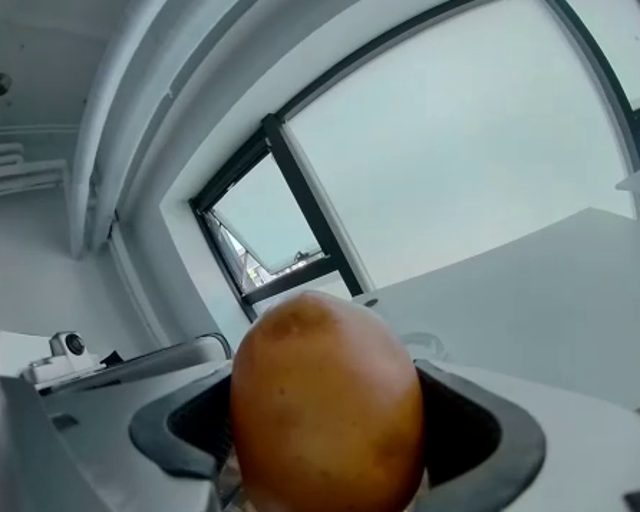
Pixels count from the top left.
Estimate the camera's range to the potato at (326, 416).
I'd estimate 0.063 meters.
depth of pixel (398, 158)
0.956 meters or so.
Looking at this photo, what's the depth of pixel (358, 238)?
Roughly 1.167 meters from the viewpoint.
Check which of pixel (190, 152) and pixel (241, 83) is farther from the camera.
Pixel (190, 152) is the more distant one.
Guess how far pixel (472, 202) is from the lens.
Estimated at 0.873 meters.
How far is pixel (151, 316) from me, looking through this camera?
It's about 1.497 meters away.
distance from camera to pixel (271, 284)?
Around 1.420 meters.
